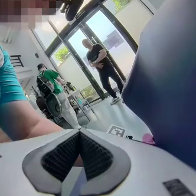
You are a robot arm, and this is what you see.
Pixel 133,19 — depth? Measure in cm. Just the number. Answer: 183.4
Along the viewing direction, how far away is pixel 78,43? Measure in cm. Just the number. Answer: 243.8
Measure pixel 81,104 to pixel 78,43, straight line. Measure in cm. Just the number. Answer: 191.3
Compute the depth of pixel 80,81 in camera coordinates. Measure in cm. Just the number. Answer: 295.2
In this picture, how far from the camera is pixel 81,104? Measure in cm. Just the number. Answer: 203.2
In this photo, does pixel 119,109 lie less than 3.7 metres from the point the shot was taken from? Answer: yes
